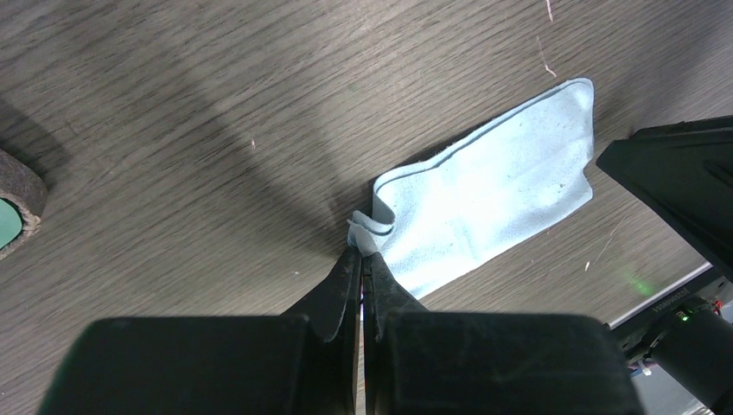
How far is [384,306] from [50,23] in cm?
9.5

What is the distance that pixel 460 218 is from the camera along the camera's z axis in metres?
0.161

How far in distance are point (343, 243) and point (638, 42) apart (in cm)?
14.1

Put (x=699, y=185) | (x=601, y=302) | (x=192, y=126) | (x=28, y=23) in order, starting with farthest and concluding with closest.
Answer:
1. (x=601, y=302)
2. (x=699, y=185)
3. (x=192, y=126)
4. (x=28, y=23)

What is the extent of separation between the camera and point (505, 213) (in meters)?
0.169

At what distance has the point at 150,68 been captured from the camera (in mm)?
91

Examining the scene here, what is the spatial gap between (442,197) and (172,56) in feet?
0.339

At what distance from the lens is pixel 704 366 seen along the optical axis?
281mm

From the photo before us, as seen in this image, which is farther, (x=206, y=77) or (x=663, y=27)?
(x=663, y=27)

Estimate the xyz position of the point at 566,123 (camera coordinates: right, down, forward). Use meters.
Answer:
(0.082, -0.036, 0.153)

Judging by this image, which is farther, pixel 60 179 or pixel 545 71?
pixel 545 71

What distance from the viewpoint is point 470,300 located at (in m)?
0.203

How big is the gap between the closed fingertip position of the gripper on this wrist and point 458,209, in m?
0.046

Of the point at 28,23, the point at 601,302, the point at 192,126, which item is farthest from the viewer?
the point at 601,302

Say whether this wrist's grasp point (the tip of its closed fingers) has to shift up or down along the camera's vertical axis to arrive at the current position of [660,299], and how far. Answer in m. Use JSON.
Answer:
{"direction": "down", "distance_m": 0.058}

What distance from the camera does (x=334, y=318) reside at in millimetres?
77

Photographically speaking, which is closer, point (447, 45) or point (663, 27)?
point (447, 45)

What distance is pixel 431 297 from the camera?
188mm

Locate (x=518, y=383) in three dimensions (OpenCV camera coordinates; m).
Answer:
(0.012, 0.014, 0.030)

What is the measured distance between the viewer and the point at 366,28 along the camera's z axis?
0.104 metres

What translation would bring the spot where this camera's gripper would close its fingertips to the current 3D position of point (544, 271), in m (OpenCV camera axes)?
(0.106, 0.018, 0.067)

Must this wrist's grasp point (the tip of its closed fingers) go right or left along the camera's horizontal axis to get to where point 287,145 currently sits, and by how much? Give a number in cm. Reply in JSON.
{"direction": "left", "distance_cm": 2.2}

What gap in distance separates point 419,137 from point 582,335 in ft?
0.347

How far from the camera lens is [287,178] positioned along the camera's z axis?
121 millimetres

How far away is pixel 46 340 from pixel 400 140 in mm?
134

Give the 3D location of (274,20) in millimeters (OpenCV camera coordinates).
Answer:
(-24, -49, 95)

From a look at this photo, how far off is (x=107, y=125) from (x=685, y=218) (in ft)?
0.638
